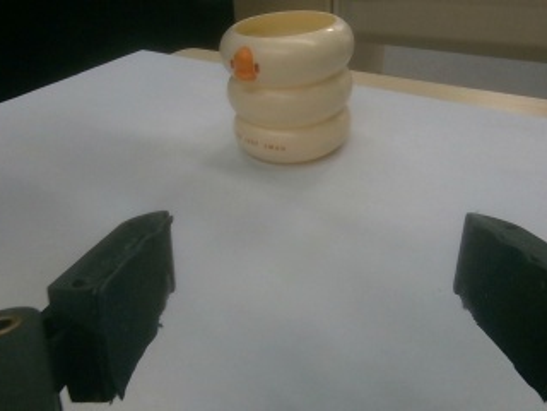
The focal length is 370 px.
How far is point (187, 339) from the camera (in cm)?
19.2
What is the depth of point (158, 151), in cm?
34.6
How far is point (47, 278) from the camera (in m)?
0.23
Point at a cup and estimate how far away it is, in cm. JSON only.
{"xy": [286, 50], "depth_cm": 24.9}
